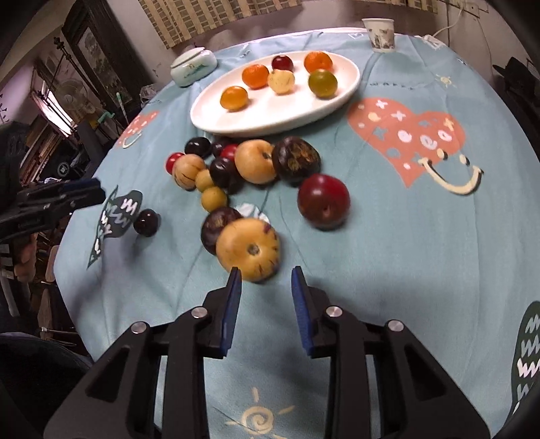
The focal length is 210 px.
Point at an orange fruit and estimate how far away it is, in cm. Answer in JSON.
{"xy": [316, 60], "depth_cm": 23.5}
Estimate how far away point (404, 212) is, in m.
0.14
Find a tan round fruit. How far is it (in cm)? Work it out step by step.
Position in the image: (248, 242)
Edges: (247, 217), (247, 281)
Size in the image = 281 - 217 = 64 px
Actual size ≈ 4.4 cm
Depth = focal length · actual size / size in the image = 210 · 4.4 / 64 = 14.4 cm
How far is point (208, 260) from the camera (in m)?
0.18
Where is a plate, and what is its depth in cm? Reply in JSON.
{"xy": [269, 113], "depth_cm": 24.6}
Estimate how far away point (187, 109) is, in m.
0.35
